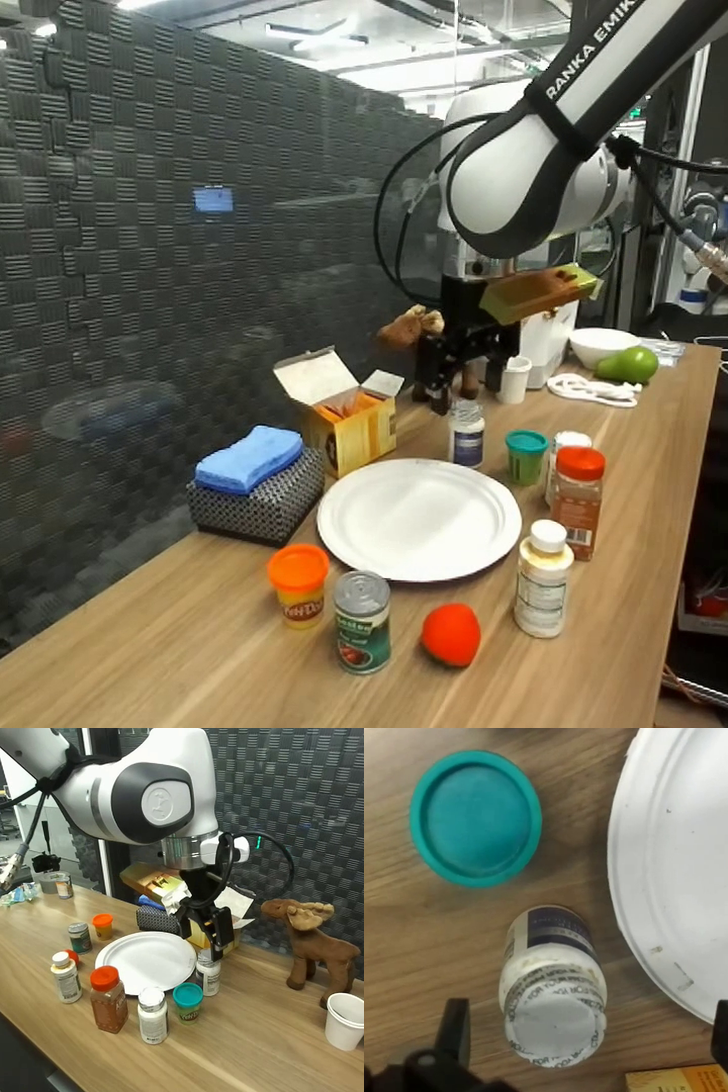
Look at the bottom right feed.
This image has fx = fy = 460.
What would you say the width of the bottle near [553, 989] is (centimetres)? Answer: Approx. 4.3 cm
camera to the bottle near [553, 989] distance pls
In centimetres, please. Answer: Approx. 16.9 cm
